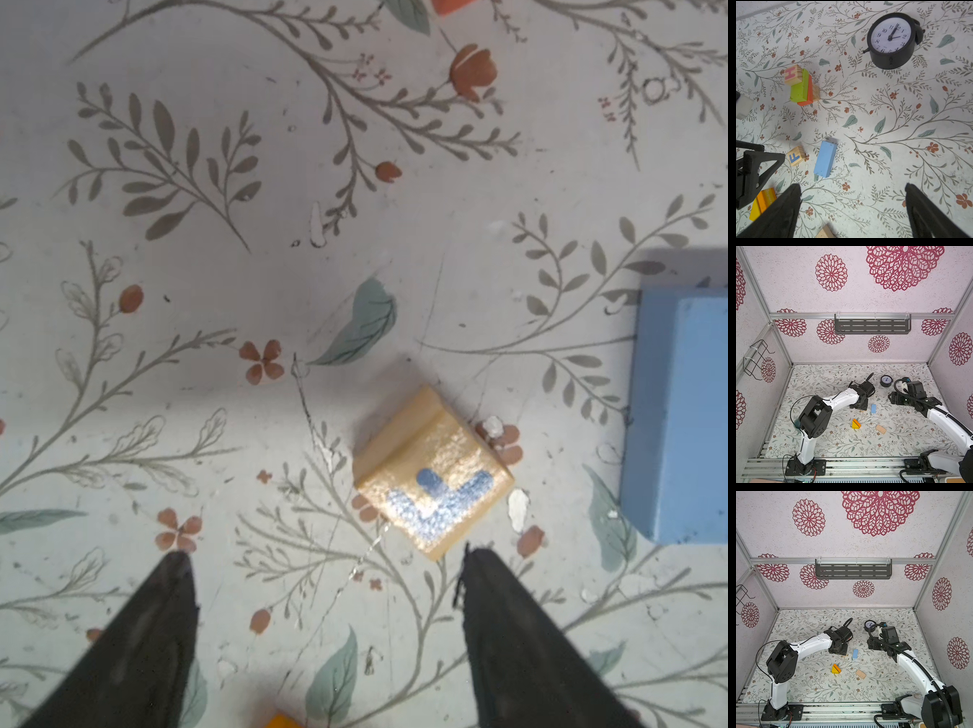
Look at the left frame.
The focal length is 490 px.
Input: Tell me how much farther the gripper must advance to line up with the letter cube @ (433, 472). (Unit: centimetres) A rough figure will do. Leave out the unit.
Output: 3
Input: left or right for the letter cube @ (433, 472)
Output: right
